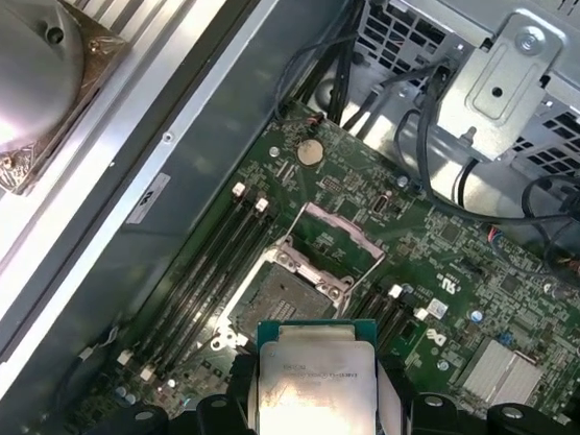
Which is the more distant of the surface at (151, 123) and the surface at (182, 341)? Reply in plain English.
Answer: Between the surface at (182, 341) and the surface at (151, 123), the one that lies farther from the camera is the surface at (182, 341).
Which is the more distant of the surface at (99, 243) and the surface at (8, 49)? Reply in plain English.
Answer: Between the surface at (8, 49) and the surface at (99, 243), the one that lies farther from the camera is the surface at (8, 49).
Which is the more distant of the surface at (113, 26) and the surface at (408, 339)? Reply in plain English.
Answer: Between the surface at (408, 339) and the surface at (113, 26), the one that lies farther from the camera is the surface at (113, 26).
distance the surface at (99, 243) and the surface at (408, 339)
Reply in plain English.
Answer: The surface at (99, 243) and the surface at (408, 339) are 22.4cm apart.
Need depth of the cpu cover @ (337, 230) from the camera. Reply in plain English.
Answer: The cpu cover @ (337, 230) is at a depth of 31.5cm.
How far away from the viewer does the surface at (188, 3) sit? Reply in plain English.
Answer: The image puts the surface at (188, 3) at a depth of 35.5cm.
